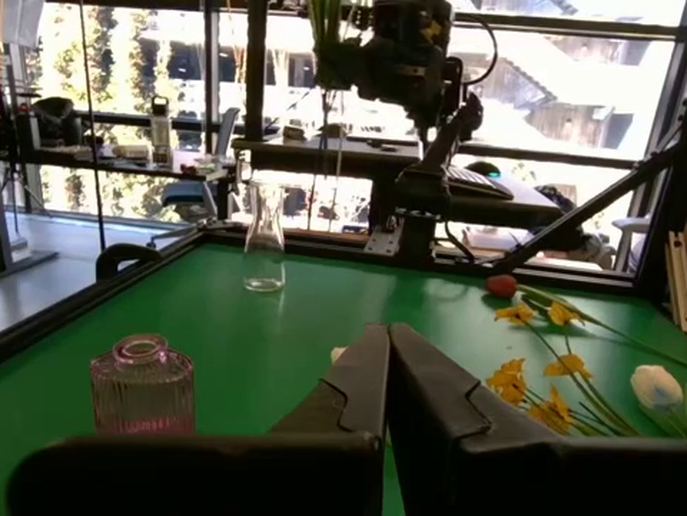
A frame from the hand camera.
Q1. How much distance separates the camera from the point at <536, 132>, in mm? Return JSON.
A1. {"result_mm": 3346}

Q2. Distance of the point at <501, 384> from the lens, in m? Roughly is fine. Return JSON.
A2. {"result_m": 0.41}

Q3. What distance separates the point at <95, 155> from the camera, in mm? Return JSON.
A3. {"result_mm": 2233}

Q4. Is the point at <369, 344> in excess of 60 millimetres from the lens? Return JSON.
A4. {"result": true}

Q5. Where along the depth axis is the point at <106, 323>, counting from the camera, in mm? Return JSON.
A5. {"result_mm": 517}

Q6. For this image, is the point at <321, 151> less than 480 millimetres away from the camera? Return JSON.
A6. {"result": false}

